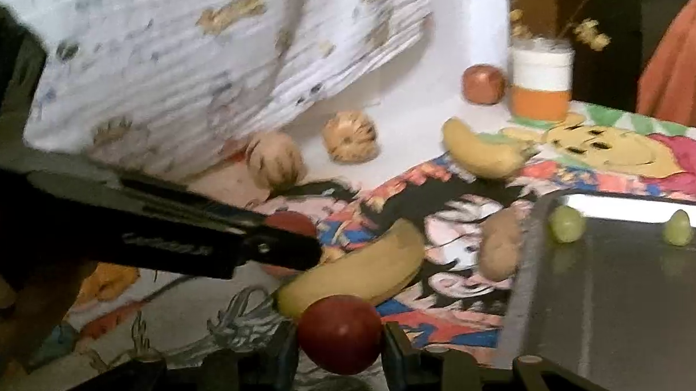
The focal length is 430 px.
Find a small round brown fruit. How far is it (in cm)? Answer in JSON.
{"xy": [339, 332], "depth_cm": 13.3}
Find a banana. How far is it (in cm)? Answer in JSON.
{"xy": [478, 157], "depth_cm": 34.7}
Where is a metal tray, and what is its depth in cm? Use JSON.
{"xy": [688, 332], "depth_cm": 16.7}
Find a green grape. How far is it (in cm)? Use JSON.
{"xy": [567, 224], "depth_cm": 25.3}
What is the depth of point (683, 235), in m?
0.22
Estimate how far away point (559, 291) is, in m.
0.22
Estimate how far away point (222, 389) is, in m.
0.08
